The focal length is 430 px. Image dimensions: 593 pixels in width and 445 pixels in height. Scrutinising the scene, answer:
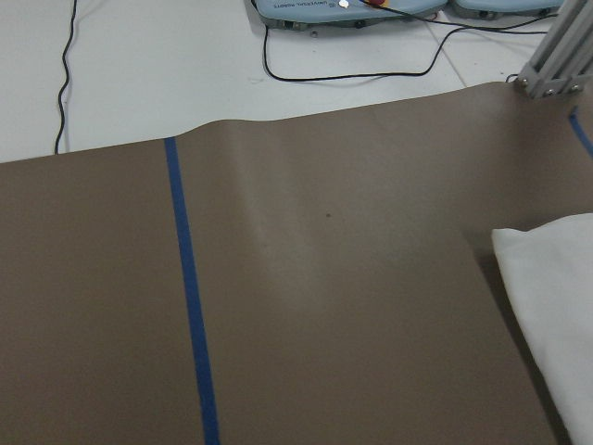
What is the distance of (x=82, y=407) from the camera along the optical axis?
282mm

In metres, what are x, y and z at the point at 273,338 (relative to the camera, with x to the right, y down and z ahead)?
(-0.017, 0.082, 0.312)

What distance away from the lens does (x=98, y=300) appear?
0.32m

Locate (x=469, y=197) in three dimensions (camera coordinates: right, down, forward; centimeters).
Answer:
(15.4, -2.4, 38.6)

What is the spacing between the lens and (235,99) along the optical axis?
573 millimetres

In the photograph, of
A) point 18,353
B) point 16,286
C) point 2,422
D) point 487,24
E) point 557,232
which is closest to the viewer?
point 2,422

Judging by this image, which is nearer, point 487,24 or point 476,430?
point 476,430

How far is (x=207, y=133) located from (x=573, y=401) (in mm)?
361

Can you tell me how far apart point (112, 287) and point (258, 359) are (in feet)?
0.40

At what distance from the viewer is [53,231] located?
0.34m

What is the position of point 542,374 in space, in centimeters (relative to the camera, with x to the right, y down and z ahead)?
(17.8, 10.8, 31.1)

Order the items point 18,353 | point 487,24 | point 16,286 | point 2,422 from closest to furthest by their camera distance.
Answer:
point 2,422, point 18,353, point 16,286, point 487,24

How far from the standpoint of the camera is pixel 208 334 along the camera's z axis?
31.1 cm

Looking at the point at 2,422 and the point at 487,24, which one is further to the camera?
the point at 487,24

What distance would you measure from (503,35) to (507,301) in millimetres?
517

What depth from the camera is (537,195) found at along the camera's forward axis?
393mm

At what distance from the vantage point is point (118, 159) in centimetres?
38.3

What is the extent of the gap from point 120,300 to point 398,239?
0.734 feet

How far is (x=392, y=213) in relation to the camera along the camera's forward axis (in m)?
0.37

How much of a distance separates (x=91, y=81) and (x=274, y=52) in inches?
9.99

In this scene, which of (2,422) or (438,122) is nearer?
(2,422)

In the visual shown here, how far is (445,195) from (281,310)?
182 millimetres

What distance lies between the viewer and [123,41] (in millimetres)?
617
